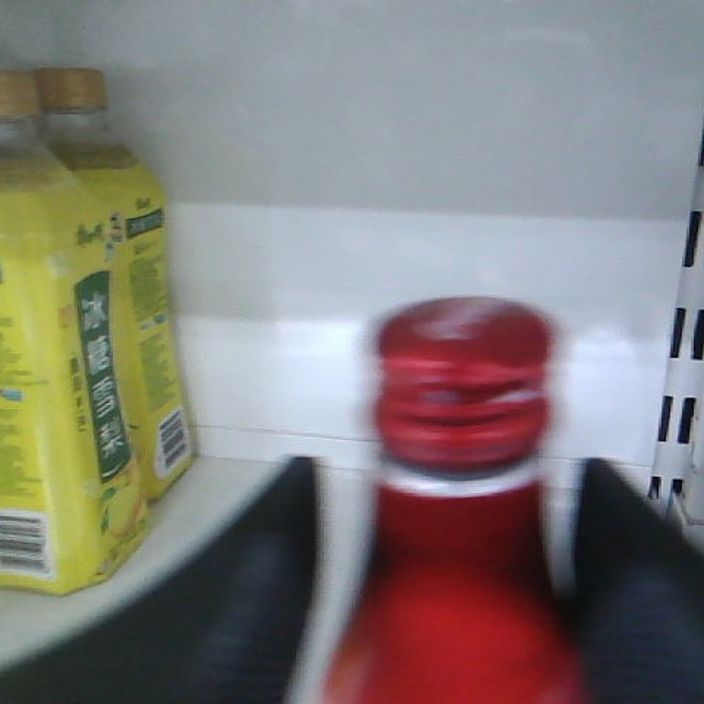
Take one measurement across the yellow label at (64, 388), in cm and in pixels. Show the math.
Actual size: about 17.6 cm
Opposite edges: (64, 178), (64, 591)
Size in the image = 591 - 178 = 413 px
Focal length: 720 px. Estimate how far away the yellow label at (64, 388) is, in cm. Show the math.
Depth = focal length * actual size / size in the image = 720 * 17.6 / 413 = 30.7 cm
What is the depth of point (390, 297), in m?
0.385
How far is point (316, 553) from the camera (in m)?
0.121
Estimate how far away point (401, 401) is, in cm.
9.4
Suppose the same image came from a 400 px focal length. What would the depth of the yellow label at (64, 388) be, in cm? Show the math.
Depth = focal length * actual size / size in the image = 400 * 17.6 / 413 = 17.0 cm
